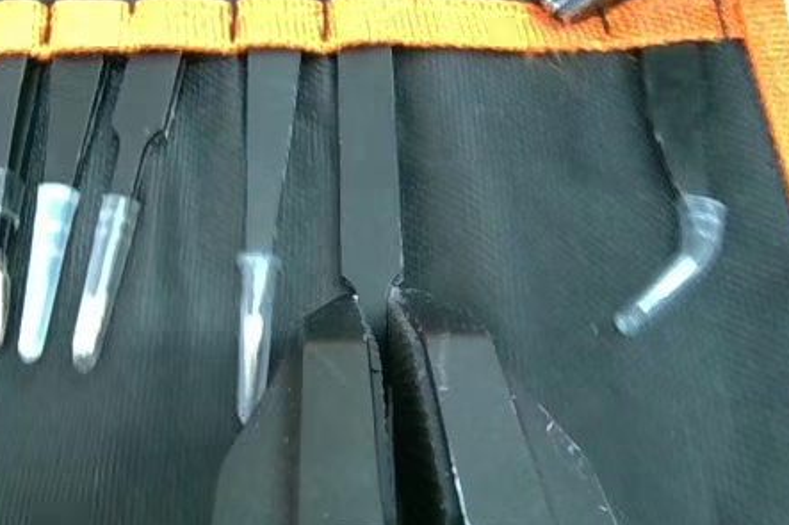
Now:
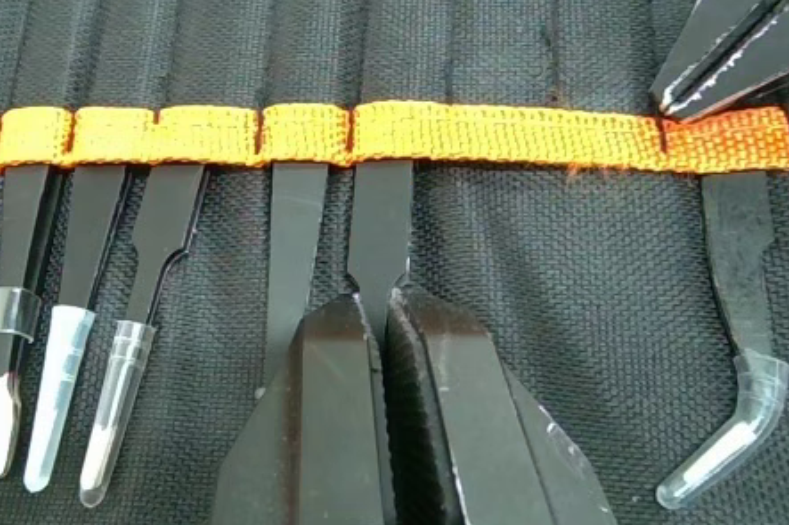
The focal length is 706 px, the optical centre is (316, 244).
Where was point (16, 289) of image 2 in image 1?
[1, 170]
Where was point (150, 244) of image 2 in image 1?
[131, 127]
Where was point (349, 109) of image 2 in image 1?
[323, 0]
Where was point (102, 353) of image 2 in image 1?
[88, 228]
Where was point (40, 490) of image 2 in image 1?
[33, 359]
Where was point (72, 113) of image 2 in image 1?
[48, 6]
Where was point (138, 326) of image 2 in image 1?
[122, 203]
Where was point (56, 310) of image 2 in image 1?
[41, 189]
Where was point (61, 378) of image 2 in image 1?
[50, 253]
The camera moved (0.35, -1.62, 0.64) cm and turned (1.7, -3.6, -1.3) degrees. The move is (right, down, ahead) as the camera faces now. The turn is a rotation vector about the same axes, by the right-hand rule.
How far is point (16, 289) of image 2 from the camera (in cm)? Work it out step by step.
Same point in image 1: (1, 170)
Lens distortion: small
Without the rotation = (1, 170) rotated by (-1.7, 3.6, 1.3) degrees = (55, 186)
Shift in y = 186 − 289 = -103 px
Pixels from centre = 186 − 244 = -58 px
Depth = (focal length × move down − pixels from centre × move ahead) ÷ shift = (706 × (-1.62) − (-58) × 0.64) ÷ (-103) = (-1143.72 − (-37.12)) ÷ (-103) = -1106.6 ÷ (-103) = 10.7 cm
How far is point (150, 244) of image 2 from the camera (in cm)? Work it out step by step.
Same point in image 1: (131, 127)
Lens distortion: small
Without the rotation = (131, 127) rotated by (-1.7, 3.6, 1.3) degrees = (181, 146)
Shift in y = 146 − 244 = -98 px
Pixels from centre = 146 − 244 = -98 px
Depth = (focal length × move down − pixels from centre × move ahead) ÷ shift = (706 × (-1.62) − (-98) × 0.64) ÷ (-98) = (-1143.72 − (-62.72)) ÷ (-98) = -1081 ÷ (-98) = 11.0 cm
